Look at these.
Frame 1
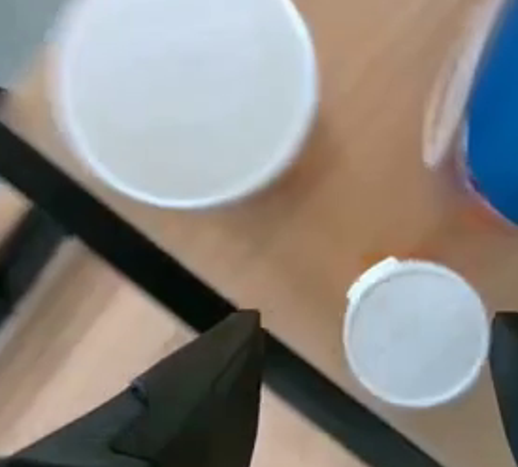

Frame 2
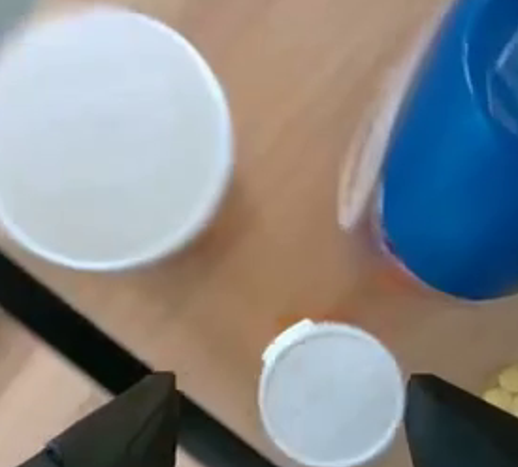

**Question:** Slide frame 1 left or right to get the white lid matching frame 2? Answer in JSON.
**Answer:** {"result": "left"}

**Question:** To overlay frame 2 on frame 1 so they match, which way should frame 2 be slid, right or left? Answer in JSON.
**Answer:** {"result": "right"}

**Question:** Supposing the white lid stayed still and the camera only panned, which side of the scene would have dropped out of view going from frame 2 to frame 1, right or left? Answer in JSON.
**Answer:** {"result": "right"}

